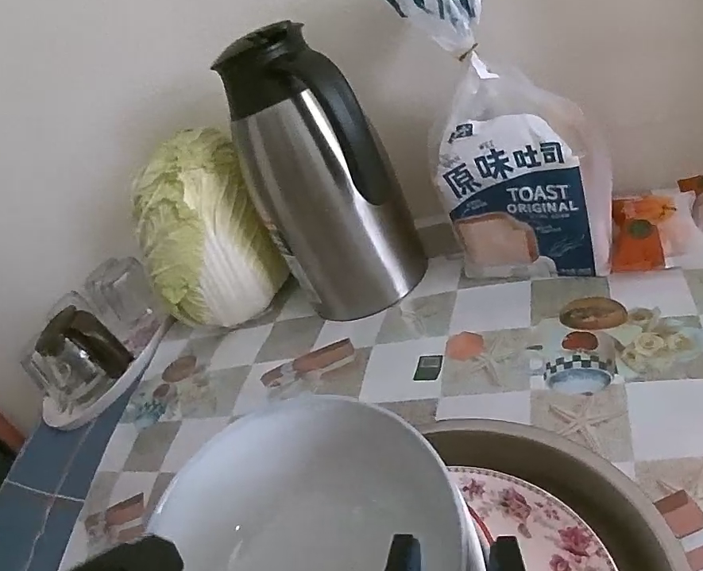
**What's the distance to pixel 436,559 from the camera position?**
116 mm

**Which one is more distant from the lens: pixel 241,124 or pixel 163,315?**
pixel 163,315

**Now determine: pixel 399,104 or pixel 478,165, which is farther from the camera?**
pixel 399,104

**camera to pixel 91,272 distance pls**
712 mm

**Less than 100 mm from the camera: is that where pixel 701,67 is? True or false?**
false

**Q: distance between pixel 701,67 and pixel 436,559?**
491 mm

